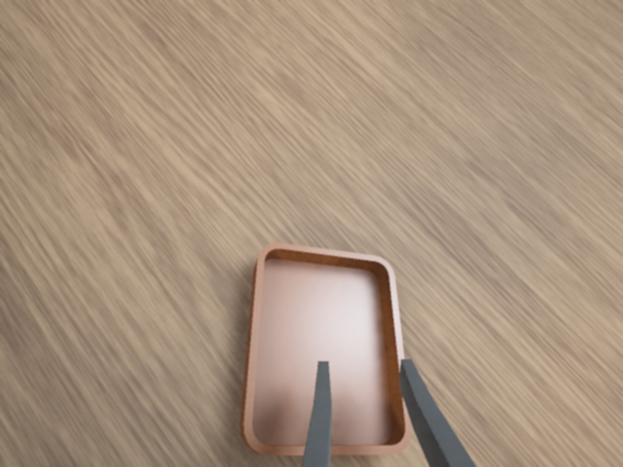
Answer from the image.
<question>Which is closest to the gripper fingers — the spot at 618,373 or the tray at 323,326?</question>
<answer>My pick is the tray.</answer>
<question>Which direction and how far sideways to align the fingertips with the spot at 467,94, in mm?</question>
<answer>Looks like 120mm right.</answer>
<question>Give me the in-plane correction for aiming the gripper at the spot at 194,60. I need it in mm.</question>
<answer>The move is 102mm left and 134mm up.</answer>
<question>Does the robot need to move its hand up or down, as its camera sees things, to point at the spot at 467,94?</question>
<answer>Should be up.</answer>
